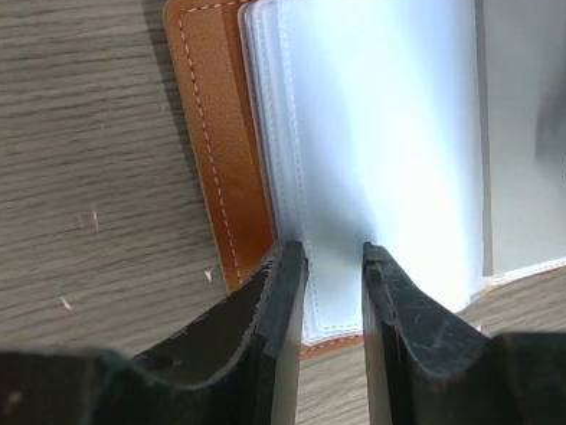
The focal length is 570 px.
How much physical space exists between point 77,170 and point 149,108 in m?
0.022

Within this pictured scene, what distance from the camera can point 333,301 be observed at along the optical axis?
15.5cm

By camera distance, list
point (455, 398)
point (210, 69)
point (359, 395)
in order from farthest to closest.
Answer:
1. point (359, 395)
2. point (210, 69)
3. point (455, 398)

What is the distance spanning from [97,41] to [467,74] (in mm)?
91

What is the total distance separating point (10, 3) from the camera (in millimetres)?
121

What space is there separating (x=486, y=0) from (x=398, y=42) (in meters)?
0.028

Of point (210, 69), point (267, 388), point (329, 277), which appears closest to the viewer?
point (267, 388)

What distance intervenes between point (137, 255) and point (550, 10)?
12.7 centimetres

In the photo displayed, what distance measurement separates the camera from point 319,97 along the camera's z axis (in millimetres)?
135

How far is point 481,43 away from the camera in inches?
5.63

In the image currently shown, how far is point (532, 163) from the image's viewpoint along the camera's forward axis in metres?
0.158

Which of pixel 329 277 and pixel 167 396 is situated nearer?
pixel 167 396

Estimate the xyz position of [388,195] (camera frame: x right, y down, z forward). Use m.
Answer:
(0.028, -0.005, 0.149)

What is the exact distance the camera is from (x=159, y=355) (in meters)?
0.079

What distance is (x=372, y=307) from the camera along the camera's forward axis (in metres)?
0.107

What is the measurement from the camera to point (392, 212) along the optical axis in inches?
5.93

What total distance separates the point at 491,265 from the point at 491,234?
0.011m

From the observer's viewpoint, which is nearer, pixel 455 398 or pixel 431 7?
pixel 455 398

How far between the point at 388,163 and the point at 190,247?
0.181ft

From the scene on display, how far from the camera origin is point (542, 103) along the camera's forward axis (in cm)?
15.3

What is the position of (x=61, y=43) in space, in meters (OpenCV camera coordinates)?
(-0.048, -0.036, 0.126)

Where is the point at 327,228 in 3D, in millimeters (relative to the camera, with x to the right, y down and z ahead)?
(12, 4, 148)

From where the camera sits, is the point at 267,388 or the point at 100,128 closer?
the point at 267,388
